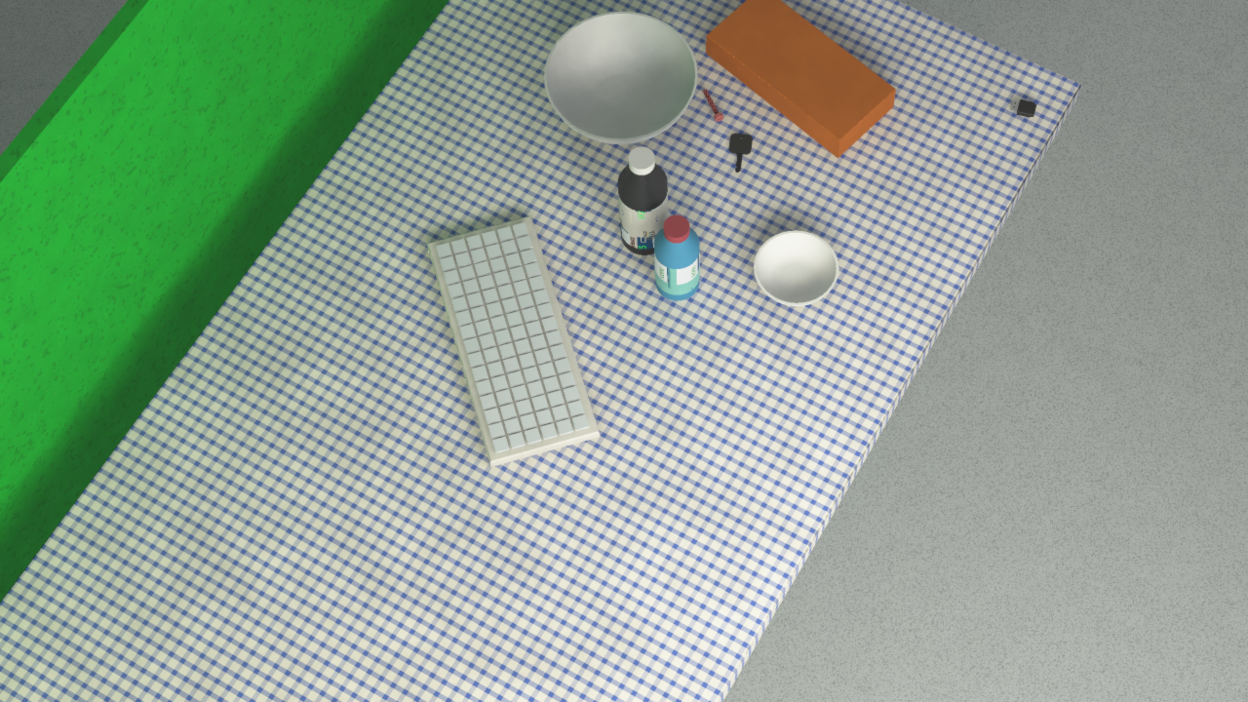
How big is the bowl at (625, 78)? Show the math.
Real size: about 18.7 cm
Opposite edges: (544, 78), (696, 78)
Size in the image = 696 - 544 = 152 px
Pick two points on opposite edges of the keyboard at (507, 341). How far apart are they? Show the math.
Real size: about 12.8 cm
Opposite edges: (459, 355), (564, 325)
Size in the image = sqrt((564 - 459)^2 + (355 - 325)^2) = 109 px
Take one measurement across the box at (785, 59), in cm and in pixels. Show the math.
Real size: about 23.0 cm
Opposite edges: (730, 15), (871, 127)
Size in the image = sqrt((871 - 730)^2 + (127 - 15)^2) = 180 px
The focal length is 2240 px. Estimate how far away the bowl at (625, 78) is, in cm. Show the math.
Depth = focal length * real size / size in the image = 2240 * 18.7 / 152 = 275.6 cm
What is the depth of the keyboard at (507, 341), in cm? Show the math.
Depth = focal length * real size / size in the image = 2240 * 12.8 / 109 = 263.0 cm
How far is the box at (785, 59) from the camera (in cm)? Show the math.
Depth = focal length * real size / size in the image = 2240 * 23.0 / 180 = 286.2 cm
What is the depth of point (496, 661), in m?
2.463
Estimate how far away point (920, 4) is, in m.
3.608
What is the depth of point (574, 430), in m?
2.569
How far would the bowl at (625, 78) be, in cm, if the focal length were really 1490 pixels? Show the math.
Depth = focal length * real size / size in the image = 1490 * 18.7 / 152 = 183.3 cm
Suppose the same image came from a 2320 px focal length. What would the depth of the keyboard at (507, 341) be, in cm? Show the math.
Depth = focal length * real size / size in the image = 2320 * 12.8 / 109 = 272.4 cm
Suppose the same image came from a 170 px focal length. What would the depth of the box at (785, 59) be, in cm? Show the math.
Depth = focal length * real size / size in the image = 170 * 23.0 / 180 = 21.7 cm
